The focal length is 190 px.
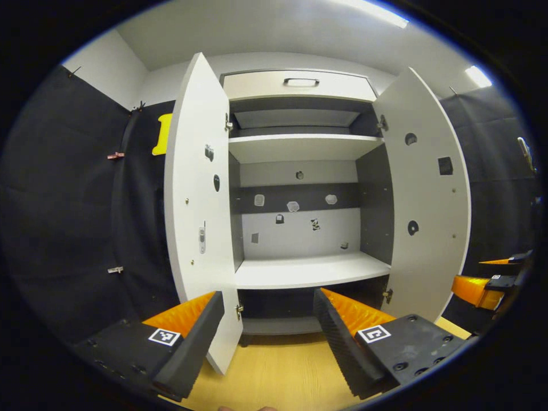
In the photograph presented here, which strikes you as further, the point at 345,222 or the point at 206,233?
the point at 345,222

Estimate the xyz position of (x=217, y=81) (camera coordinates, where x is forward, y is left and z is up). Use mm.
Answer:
(349, 139, 362)

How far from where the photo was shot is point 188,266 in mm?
225

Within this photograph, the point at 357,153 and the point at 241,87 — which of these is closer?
the point at 241,87

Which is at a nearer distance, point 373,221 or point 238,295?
point 238,295

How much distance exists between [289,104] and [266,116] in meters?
0.128

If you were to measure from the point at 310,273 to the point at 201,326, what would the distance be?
19.41 inches

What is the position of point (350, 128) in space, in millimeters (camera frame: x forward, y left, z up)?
(678, -335, 377)

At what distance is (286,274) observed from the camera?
1.752 ft

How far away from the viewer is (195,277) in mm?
242

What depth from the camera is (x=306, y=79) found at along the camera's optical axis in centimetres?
43.6

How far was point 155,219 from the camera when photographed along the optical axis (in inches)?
29.42

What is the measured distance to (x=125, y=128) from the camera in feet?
2.401

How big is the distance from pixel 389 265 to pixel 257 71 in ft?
2.731

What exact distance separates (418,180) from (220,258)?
0.492 m

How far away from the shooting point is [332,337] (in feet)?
0.259

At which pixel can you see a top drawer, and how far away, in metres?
(299, 85), 0.446 metres

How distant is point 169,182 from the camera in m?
0.206

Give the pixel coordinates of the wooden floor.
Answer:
(278, 371)
